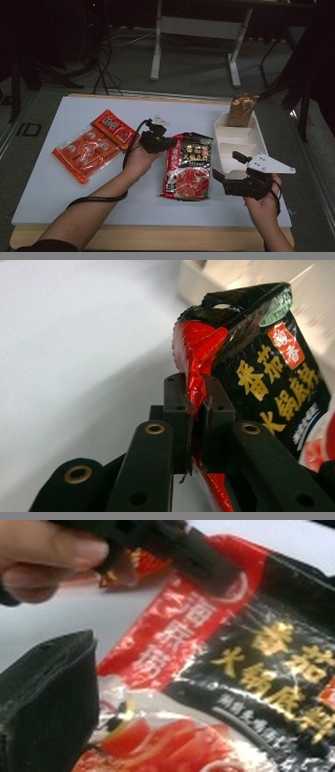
The 3D distance between the packet seen at (258, 695) and the spot at (313, 578) comes to 73 mm.
From where the picture was taken, the spot at (313, 578) is about 231 mm away.
The camera sees the packet seen at (258, 695) at a depth of 238 mm.
Between the spot at (66, 531) and the spot at (18, 629), the one closer to the camera is the spot at (66, 531).
The camera's distance to the spot at (300, 693) comes out to 229 mm.
The photo places the spot at (232, 649) at a depth of 254 mm.
